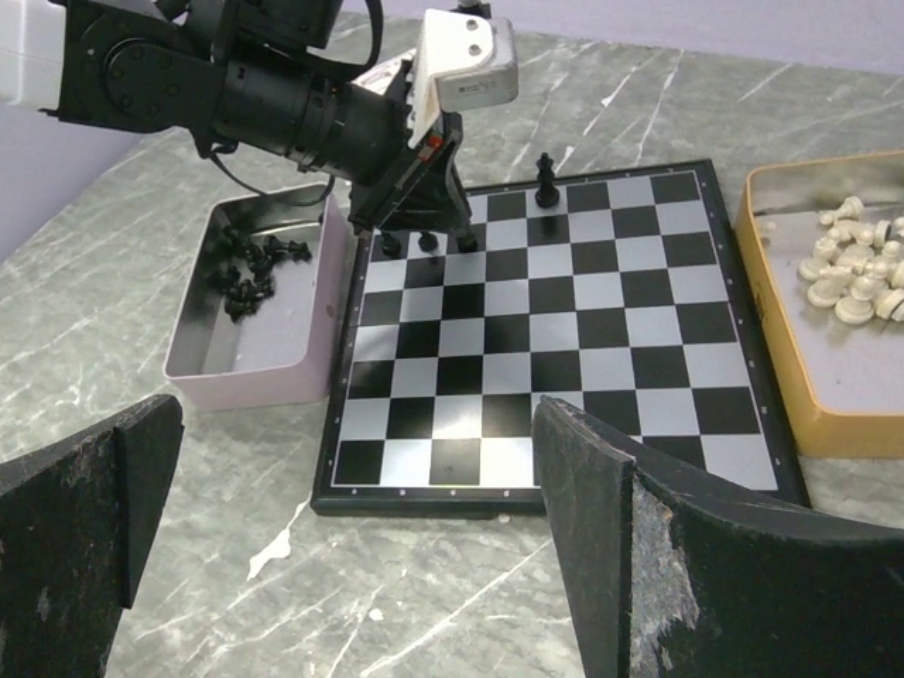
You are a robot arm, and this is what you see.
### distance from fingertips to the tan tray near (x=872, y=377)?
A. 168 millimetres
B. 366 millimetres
B

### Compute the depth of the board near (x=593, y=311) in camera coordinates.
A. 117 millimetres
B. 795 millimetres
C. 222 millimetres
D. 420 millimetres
D

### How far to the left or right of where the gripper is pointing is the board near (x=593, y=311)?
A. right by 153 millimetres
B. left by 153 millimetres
A

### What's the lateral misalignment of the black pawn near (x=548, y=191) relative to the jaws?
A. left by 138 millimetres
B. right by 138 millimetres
B

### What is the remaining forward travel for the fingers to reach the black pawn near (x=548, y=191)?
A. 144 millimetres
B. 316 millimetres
B

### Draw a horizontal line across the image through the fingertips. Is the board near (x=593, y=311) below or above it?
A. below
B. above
B

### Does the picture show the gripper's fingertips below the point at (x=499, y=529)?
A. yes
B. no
B

